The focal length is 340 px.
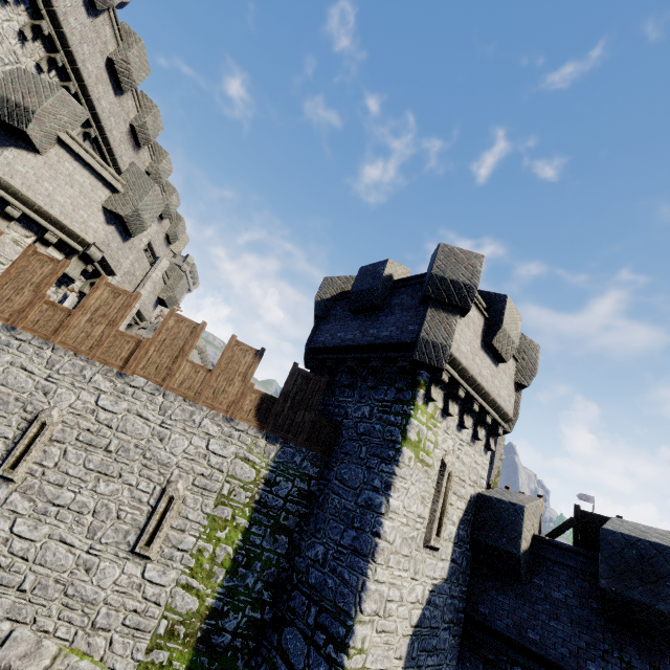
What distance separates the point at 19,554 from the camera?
730 centimetres

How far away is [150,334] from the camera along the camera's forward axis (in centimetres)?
5291

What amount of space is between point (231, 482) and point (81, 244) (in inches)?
372

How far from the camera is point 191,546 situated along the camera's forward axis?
815 centimetres

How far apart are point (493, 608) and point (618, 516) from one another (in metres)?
4.25

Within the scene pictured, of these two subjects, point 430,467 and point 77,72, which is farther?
point 77,72

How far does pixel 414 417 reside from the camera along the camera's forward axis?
861 cm

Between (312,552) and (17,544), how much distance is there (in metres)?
6.53

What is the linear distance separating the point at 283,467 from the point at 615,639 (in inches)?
335

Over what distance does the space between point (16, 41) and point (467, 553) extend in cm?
2124

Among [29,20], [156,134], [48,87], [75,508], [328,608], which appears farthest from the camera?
[156,134]

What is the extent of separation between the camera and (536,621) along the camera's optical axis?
8477 mm

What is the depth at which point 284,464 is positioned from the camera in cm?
930

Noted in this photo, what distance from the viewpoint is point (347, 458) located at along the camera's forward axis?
30.2 ft

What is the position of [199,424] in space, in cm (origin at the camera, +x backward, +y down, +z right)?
(-905, 242, -366)

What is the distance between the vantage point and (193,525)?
8297mm

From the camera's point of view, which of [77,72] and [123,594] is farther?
[77,72]

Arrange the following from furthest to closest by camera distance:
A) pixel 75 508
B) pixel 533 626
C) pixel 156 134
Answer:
pixel 156 134
pixel 533 626
pixel 75 508

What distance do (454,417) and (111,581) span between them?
31.0 ft

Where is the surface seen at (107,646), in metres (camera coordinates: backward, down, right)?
(-7.20, 6.70, -4.90)

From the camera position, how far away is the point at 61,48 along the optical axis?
11828mm

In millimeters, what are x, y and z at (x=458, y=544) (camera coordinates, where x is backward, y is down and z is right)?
(-9586, 6006, 3520)

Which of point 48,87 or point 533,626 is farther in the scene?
point 48,87
